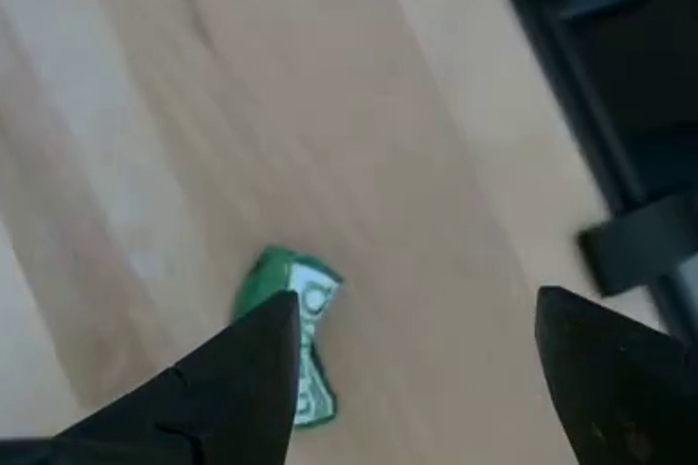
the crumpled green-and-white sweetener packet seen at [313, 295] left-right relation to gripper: Left
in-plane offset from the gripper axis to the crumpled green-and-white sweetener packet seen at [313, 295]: Left by 0.024 m / down by 0.022 m
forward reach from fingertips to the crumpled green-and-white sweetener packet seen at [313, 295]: 0.045 m
